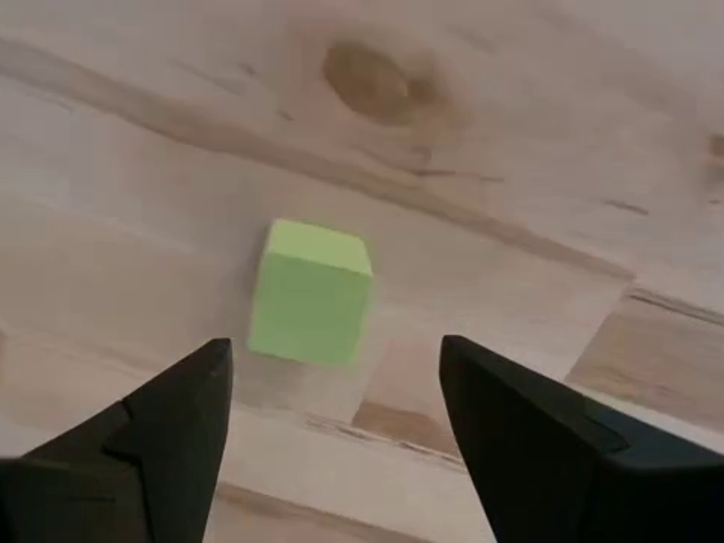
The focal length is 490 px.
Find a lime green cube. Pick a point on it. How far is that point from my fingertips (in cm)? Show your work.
Where the fingertips would meet: at (343, 355), depth ≈ 10.9 cm
Lime green cube: at (311, 291), depth ≈ 12.7 cm
Forward = object depth - fingertip depth = 12.7 - 10.9 = 1.8 cm
Right of the fingertips ≈ -0.6 cm
Down from the fingertips ≈ -1.4 cm
Straight-line distance = √(forward² + right² + down²) = √(1.8² + (-0.6)² + (-1.4)²) = 2.4 cm
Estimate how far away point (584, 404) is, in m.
0.07
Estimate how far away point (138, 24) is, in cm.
13.5
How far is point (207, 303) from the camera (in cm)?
16.6
